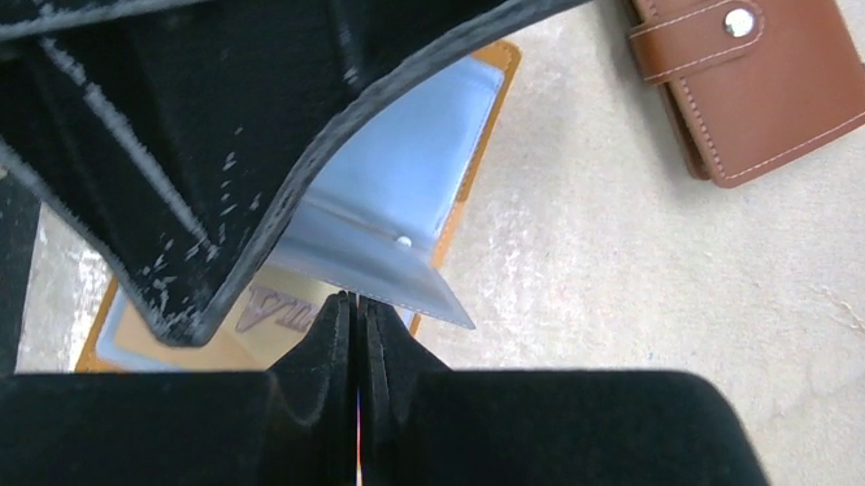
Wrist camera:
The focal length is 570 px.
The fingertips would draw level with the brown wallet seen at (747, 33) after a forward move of 8.9 cm.
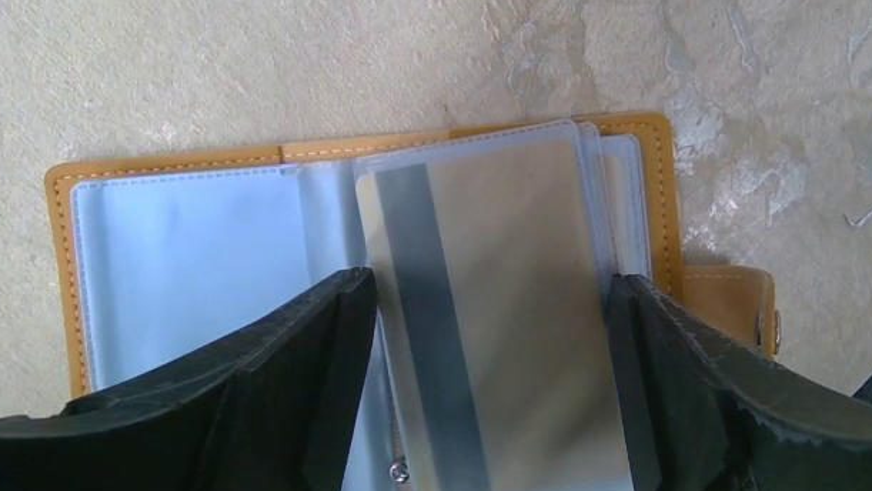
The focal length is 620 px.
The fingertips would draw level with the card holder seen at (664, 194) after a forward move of 2.7 cm.
